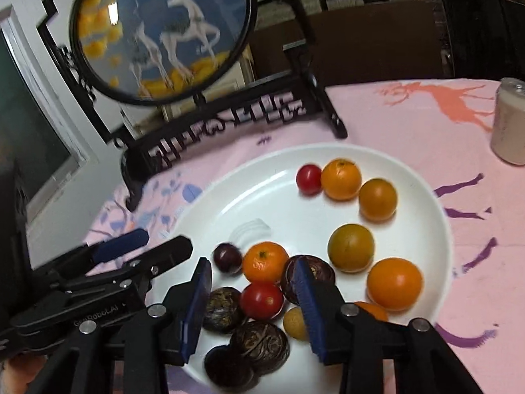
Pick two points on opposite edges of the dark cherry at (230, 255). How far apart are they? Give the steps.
Actual size ≈ 2.4 cm
Edges: (218, 268), (238, 248)
Size in pixels = √((238 - 218)² + (268 - 248)²) = 28 px
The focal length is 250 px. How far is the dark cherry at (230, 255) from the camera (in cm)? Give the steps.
Depth = focal length × actual size / size in pixels = 250 × 2.4 / 28 = 21.4 cm
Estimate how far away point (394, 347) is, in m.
0.063
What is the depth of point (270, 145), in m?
0.374
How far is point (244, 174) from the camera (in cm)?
29.0
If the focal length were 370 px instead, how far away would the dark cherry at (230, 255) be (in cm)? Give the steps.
Depth = focal length × actual size / size in pixels = 370 × 2.4 / 28 = 31.7 cm
